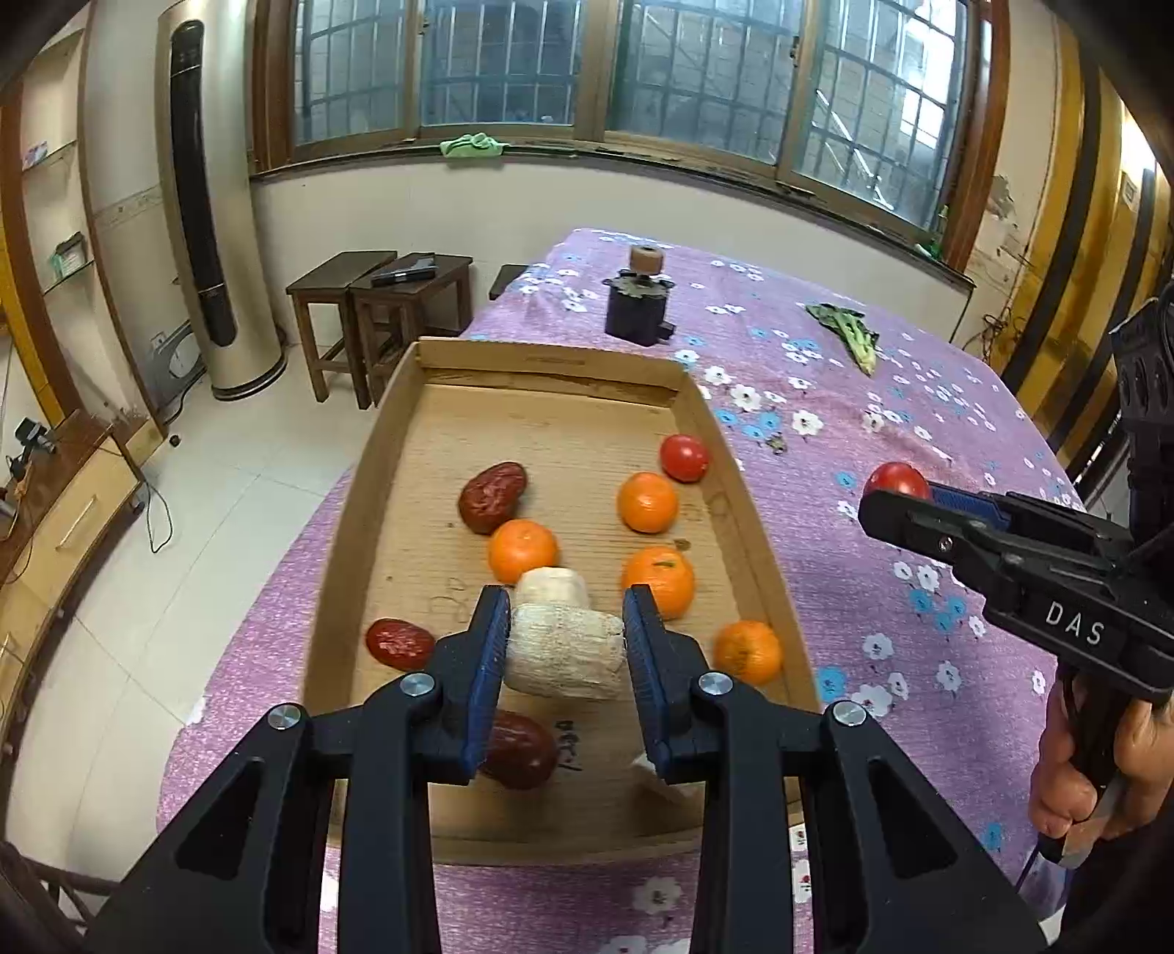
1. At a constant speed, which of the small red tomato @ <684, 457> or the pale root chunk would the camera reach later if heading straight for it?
the small red tomato
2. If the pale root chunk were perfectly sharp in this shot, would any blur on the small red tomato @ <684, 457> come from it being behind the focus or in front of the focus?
behind the focus
